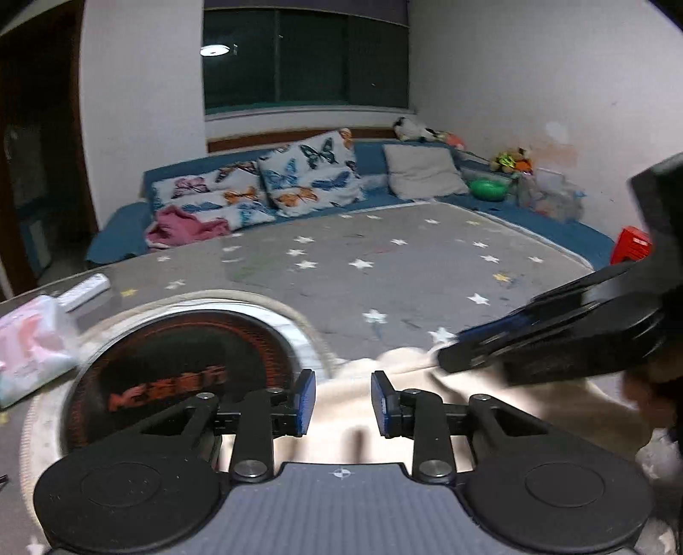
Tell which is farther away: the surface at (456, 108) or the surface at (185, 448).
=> The surface at (456, 108).
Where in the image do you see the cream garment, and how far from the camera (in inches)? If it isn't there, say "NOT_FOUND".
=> (363, 410), 8 in
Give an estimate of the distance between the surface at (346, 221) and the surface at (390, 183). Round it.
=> Approx. 66 in.
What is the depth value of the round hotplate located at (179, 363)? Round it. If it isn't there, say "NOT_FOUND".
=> Approx. 10 in.
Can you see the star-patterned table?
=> Yes.
